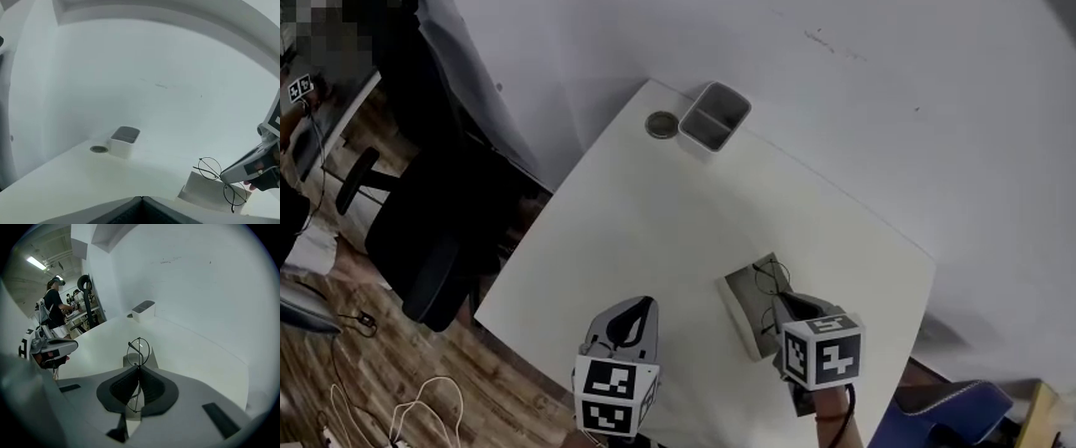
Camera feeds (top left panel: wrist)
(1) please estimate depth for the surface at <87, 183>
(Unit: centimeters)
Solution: Approximately 19 centimeters.
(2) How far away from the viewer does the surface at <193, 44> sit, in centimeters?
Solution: Approximately 42 centimeters.
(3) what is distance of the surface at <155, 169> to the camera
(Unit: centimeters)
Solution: Approximately 31 centimeters.
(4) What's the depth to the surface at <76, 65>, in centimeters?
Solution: Approximately 47 centimeters.
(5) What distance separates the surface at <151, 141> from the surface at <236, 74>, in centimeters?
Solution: Approximately 47 centimeters.
